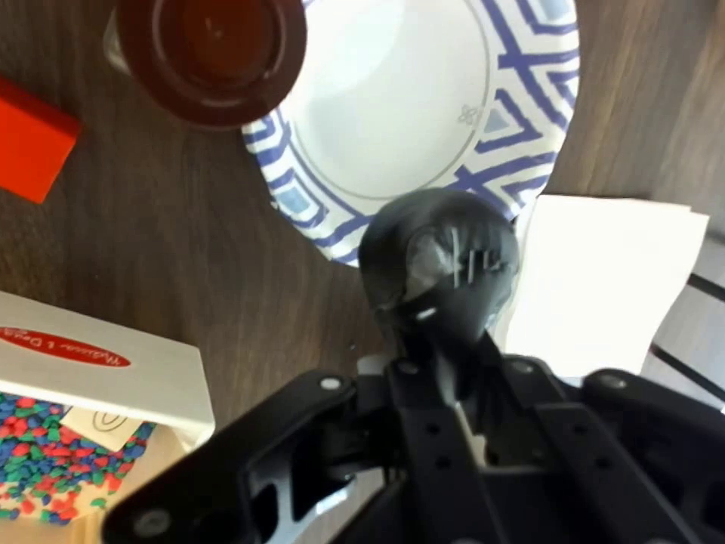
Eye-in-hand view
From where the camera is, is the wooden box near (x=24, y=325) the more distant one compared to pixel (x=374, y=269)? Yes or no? Yes
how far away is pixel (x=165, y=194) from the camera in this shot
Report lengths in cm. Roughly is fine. Somewhere near 24 cm.
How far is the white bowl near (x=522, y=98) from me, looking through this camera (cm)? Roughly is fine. The camera is 25 cm from the white bowl near (x=522, y=98).
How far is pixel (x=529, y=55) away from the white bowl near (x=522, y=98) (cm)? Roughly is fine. roughly 2 cm
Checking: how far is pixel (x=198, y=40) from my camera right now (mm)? The depth is 125 mm.
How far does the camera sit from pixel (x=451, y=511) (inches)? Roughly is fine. 3 in or so.
